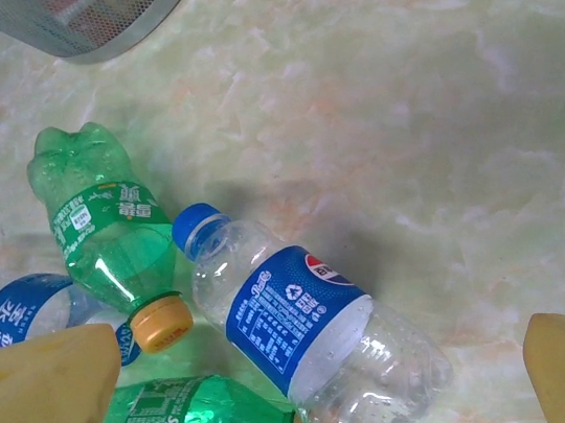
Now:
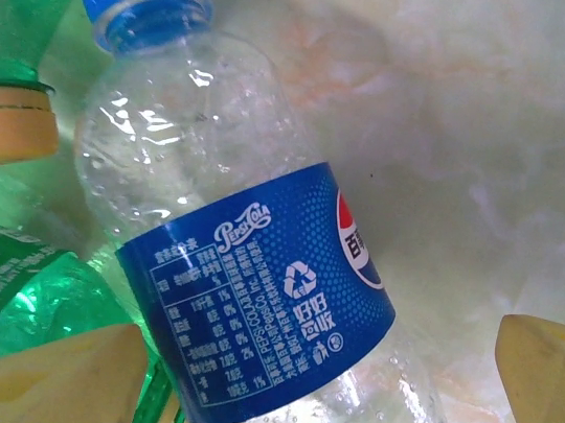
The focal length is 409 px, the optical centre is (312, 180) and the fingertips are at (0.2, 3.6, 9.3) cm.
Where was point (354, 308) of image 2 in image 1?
[327, 293]
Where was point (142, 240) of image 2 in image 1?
[229, 315]
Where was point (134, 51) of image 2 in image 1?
[200, 249]
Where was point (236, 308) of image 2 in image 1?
[272, 316]
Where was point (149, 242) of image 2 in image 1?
[232, 313]
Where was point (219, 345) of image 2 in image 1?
[273, 336]
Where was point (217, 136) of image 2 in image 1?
[239, 256]
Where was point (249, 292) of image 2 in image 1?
[274, 307]
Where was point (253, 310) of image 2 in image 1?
[279, 313]
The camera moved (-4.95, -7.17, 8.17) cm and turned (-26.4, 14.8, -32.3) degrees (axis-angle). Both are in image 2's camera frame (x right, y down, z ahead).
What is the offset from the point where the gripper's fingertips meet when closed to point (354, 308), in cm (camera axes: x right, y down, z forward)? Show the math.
Same point in image 1: (327, 293)
Lens distortion: small
Corrected for the turn = (327, 293) rotated by (26.4, -14.8, 32.3) degrees = (213, 70)
Disparity in y = 70 - 308 = -238 px
Pixels from centre = 70 - 180 = -110 px
Depth = (focal length * move down - pixels from centre * move ahead) / disparity = (409 * (-7.17) - (-110) * 8.17) / (-238) = (-2932.53 - (-898.7)) / (-238) = -2033.83 / (-238) = 8.5 cm
Right of the camera = (x - centre x) * depth / focal length = (354 - 312) * 8.5 / 409 = 0.9 cm
Down from the camera = (y - centre y) * depth / focal length = (308 - 180) * 8.5 / 409 = 2.7 cm
Offset = (right, down, depth) - fingertips = (0.9, 2.7, 8.5) - (0.2, 3.6, 9.3) = (0.7, -0.9, -0.8) cm
Would closing now pinch that exact spot? maybe
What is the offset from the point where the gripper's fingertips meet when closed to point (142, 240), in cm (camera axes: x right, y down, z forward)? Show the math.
Same point in image 1: (229, 315)
Lens distortion: small
Corrected for the turn = (229, 315) rotated by (26.4, -14.8, 32.3) degrees = (104, 31)
Disparity in y = 31 - 240 = -209 px
Pixels from centre = 31 - 180 = -149 px
Depth = (focal length * move down - pixels from centre * move ahead) / disparity = (409 * (-7.17) - (-149) * 8.17) / (-209) = (-2932.53 - (-1217.33)) / (-209) = -1715.2 / (-209) = 8.2 cm
Right of the camera = (x - centre x) * depth / focal length = (142 - 312) * 8.2 / 409 = -3.4 cm
Down from the camera = (y - centre y) * depth / focal length = (240 - 180) * 8.2 / 409 = 1.2 cm
Offset = (right, down, depth) - fingertips = (-3.4, 1.2, 8.2) - (0.2, 3.6, 9.3) = (-3.6, -2.4, -1.1) cm
Would closing now pinch that exact spot? no
